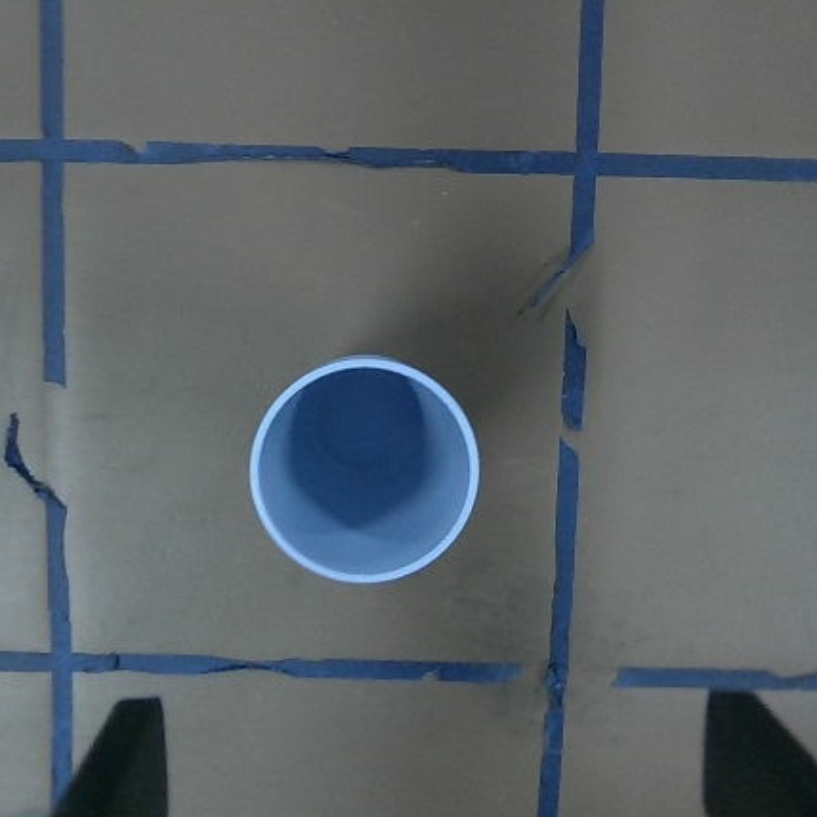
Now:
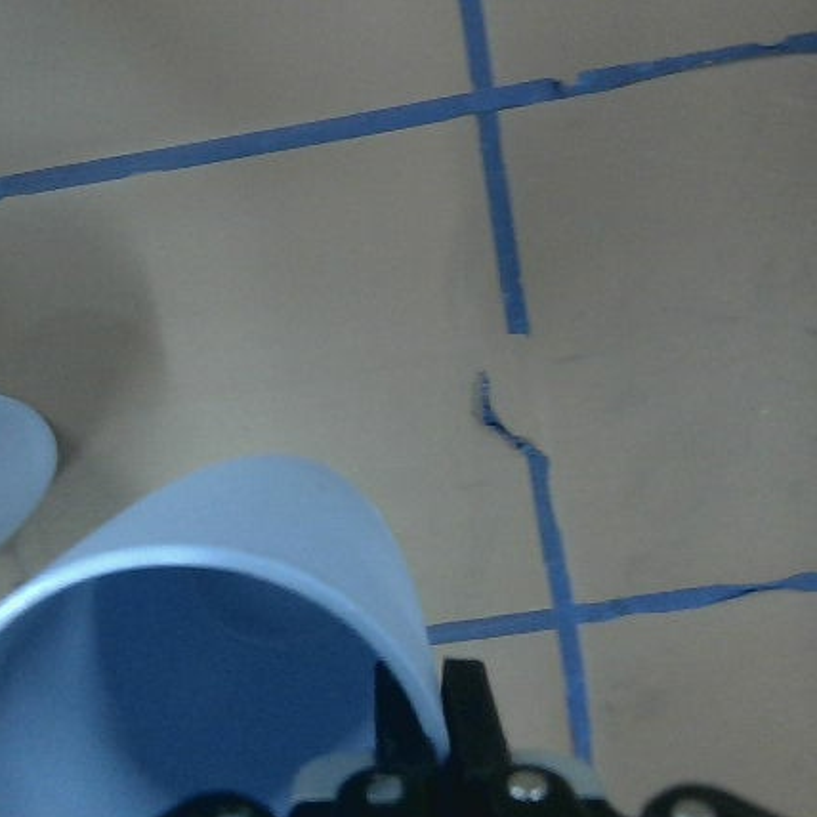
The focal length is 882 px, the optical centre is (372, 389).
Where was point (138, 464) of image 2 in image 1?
out of view
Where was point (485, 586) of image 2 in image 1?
out of view
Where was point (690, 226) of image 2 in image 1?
[231, 311]
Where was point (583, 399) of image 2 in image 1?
[106, 457]
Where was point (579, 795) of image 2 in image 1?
on the gripper
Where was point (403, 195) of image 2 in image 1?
out of view
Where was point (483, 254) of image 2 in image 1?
[29, 299]
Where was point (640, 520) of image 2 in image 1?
[146, 582]
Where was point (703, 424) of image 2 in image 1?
[218, 503]
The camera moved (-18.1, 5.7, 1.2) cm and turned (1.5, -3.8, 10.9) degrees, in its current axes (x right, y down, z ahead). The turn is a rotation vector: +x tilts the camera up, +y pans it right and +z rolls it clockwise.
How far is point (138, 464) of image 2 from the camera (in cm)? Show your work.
Same point in image 1: out of view, so can't triangulate
Depth by eye ≈ 41.3 cm
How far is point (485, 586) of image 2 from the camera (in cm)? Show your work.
Same point in image 1: out of view, so can't triangulate
Depth by eye ≈ 41.2 cm
